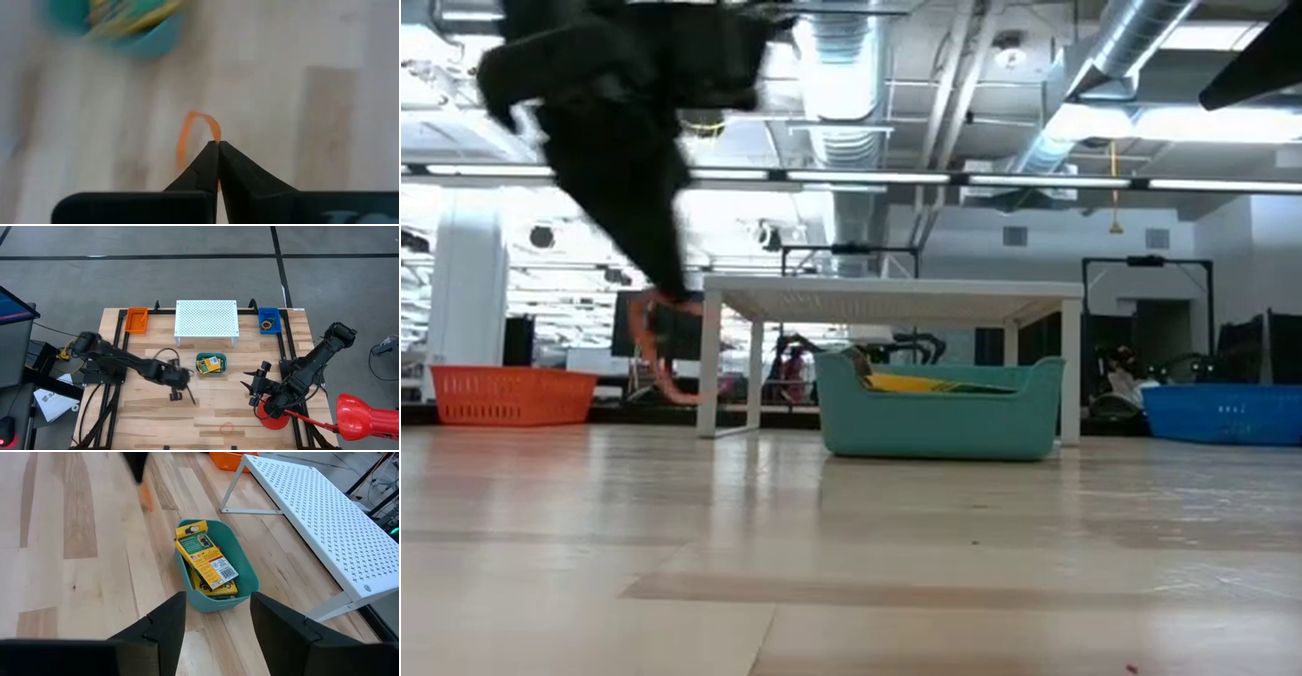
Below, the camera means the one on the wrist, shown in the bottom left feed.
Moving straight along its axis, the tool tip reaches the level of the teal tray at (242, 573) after 0.22 metres.
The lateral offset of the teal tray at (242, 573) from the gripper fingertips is 0.06 metres to the right.
